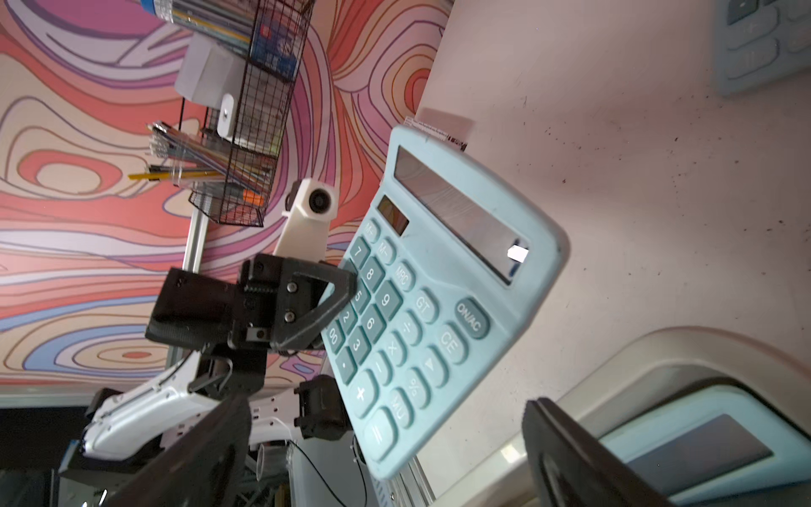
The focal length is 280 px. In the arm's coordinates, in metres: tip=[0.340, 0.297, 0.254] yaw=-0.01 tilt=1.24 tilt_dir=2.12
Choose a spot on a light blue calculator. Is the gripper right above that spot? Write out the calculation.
Light blue calculator: at (457, 254)
Going straight down, the gripper lands at: (567, 414)
Error right in the image ~ 0.007 m (measured in the arm's xy plane; from this camera angle, the point appears left of the landing spot)
Error up in the image ~ 0.061 m
Image right, in the arm's axes = (cos(yaw), sin(yaw)) = (cos(-0.01), sin(-0.01)) = (1.000, -0.010)
Image up, in the arm's axes = (-sin(yaw), cos(yaw)) = (0.010, 1.000)
Move = error right * image right + error up * image up = 0.007 * (1.000, -0.010) + 0.061 * (0.010, 1.000) = (0.008, 0.061) m
Goal = tip + move = (0.340, 0.297) + (0.008, 0.061) = (0.348, 0.358) m
Length of the move = sqrt(0.008**2 + 0.061**2) = 0.062 m
Lined up (within 0.02 m)? 0.062 >= 0.02, so no
